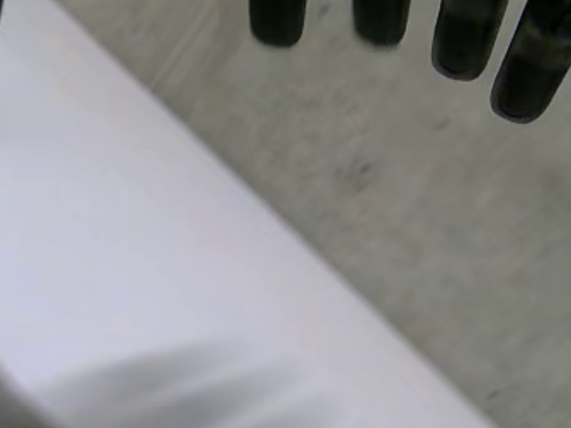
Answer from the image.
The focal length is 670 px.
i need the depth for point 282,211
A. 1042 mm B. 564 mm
B
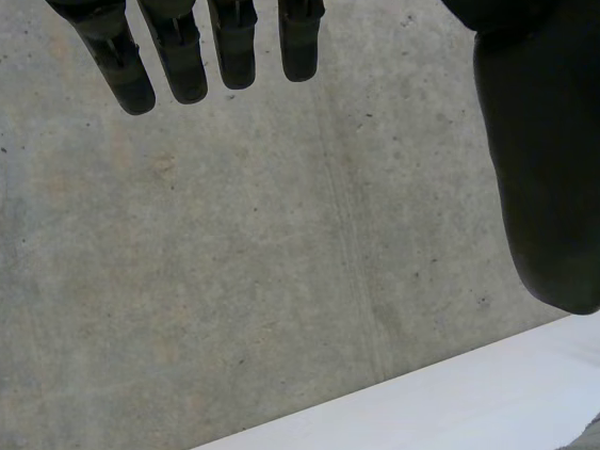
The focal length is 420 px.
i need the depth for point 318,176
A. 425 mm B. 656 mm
B
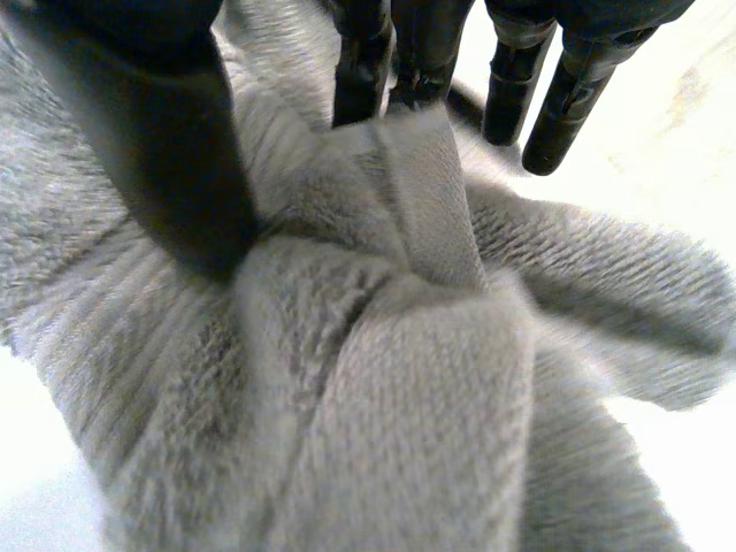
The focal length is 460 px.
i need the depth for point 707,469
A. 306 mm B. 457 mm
A
